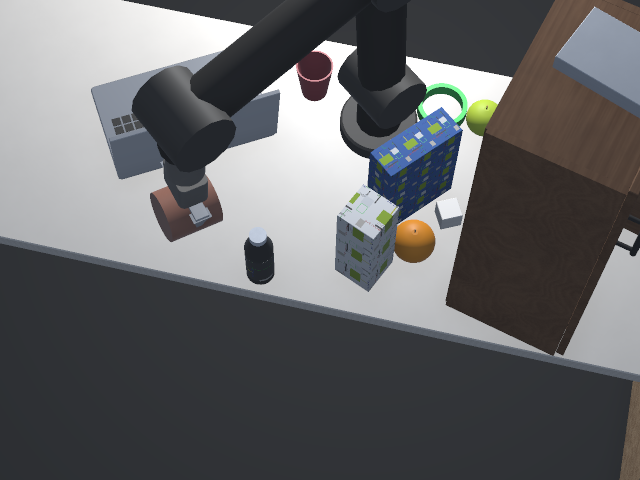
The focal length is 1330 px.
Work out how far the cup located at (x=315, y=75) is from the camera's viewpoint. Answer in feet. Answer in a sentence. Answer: Its depth is about 8.2 ft.
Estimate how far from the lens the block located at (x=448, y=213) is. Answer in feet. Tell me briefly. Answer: 7.7 ft.
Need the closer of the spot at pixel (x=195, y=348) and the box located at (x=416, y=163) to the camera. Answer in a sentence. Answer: It looks like the box located at (x=416, y=163) is nearer.
